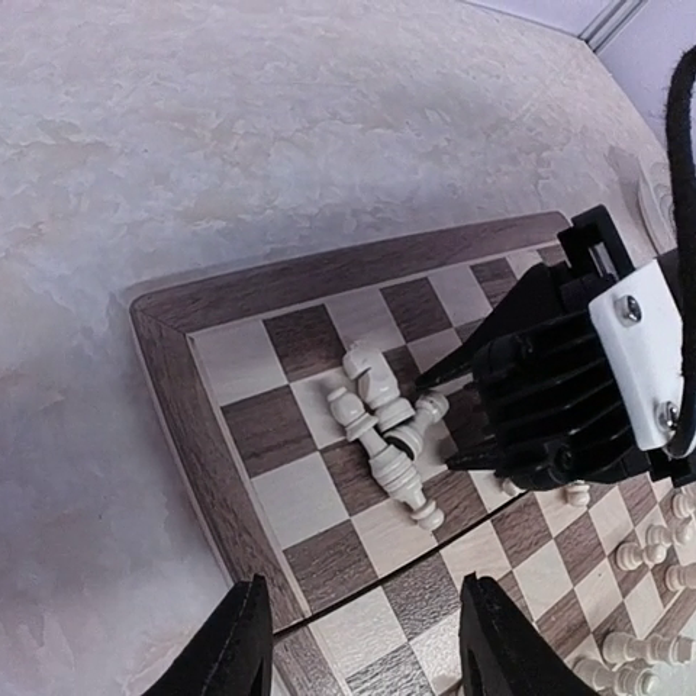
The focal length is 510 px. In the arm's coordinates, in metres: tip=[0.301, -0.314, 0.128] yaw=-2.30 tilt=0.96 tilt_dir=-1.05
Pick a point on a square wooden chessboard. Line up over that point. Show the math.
Square wooden chessboard: pixel (242, 348)
Where the gripper would land: (247, 584)
Gap right in the picture ≈ -0.011 m
Gap up in the picture ≈ 0.095 m
Picture right, in the arm's axes = (cos(yaw), sin(yaw)) = (cos(-2.30), sin(-2.30)) = (-0.666, -0.746)
Picture up, in the arm's axes = (-sin(yaw), cos(yaw)) = (0.746, -0.666)
Move = gap right × picture right + gap up × picture up = -0.011 × (-0.666, -0.746) + 0.095 × (0.746, -0.666) = (0.078, -0.055) m
Goal = tip + move = (0.301, -0.314) + (0.078, -0.055) = (0.379, -0.369) m
Distance to move = √(0.078² + (-0.055)²) = 0.095 m
Lined up already (within 0.02 m)? 0.095 ≥ 0.02, so no
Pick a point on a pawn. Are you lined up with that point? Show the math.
Pawn: pixel (632, 554)
Where the gripper would land: (247, 584)
Gap right in the picture ≈ 0.194 m
Gap up in the picture ≈ 0.000 m
Picture right, in the arm's axes = (cos(yaw), sin(yaw)) = (cos(-2.30), sin(-2.30)) = (-0.666, -0.746)
Picture up, in the arm's axes = (-sin(yaw), cos(yaw)) = (0.746, -0.666)
Move = gap right × picture right + gap up × picture up = 0.194 × (-0.666, -0.746) + 0.000 × (0.746, -0.666) = (-0.129, -0.145) m
Goal = tip + move = (0.301, -0.314) + (-0.129, -0.145) = (0.172, -0.459) m
Distance to move = √((-0.129)² + (-0.145)²) = 0.194 m
Lined up (within 0.02 m)? 0.194 ≥ 0.02, so no
